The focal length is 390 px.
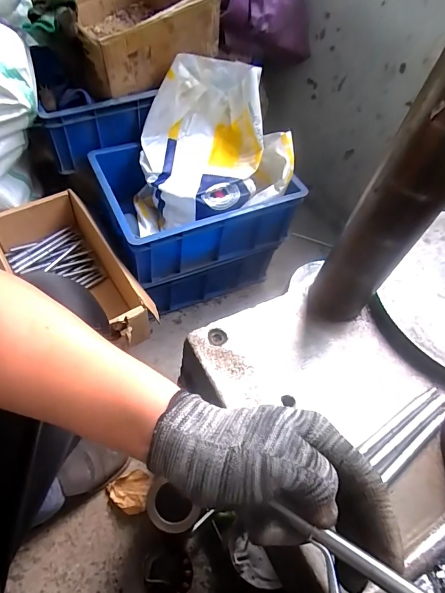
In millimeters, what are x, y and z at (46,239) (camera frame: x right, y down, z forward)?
(-403, -128, 855)

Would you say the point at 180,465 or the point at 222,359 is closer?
the point at 180,465

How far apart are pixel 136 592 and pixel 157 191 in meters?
0.76

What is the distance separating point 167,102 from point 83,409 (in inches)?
28.43

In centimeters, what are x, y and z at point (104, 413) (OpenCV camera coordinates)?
(-8.2, 8.1, 25.7)

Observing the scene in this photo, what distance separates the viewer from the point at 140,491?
2.332 feet

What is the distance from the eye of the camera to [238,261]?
0.92 metres

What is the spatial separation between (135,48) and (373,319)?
0.64 metres

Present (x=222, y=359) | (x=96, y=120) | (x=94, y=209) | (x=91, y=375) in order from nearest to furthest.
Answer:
(x=91, y=375), (x=222, y=359), (x=96, y=120), (x=94, y=209)

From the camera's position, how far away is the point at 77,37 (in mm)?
714

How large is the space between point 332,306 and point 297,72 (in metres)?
0.95

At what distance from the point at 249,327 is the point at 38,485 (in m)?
0.28

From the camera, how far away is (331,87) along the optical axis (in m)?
1.09

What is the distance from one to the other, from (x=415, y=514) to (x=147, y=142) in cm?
80.8

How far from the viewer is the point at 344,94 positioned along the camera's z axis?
1.07 meters

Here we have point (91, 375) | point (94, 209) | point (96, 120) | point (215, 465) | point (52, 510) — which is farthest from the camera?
point (94, 209)

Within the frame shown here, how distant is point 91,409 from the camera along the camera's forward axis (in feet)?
0.85

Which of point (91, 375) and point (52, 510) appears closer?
point (91, 375)

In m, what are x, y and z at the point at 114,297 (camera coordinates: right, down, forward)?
(-0.243, 0.005, 0.843)

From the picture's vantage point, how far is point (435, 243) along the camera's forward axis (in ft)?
1.77

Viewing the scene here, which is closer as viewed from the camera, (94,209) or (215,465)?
(215,465)

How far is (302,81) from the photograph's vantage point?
116.1cm

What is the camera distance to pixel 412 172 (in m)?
0.32
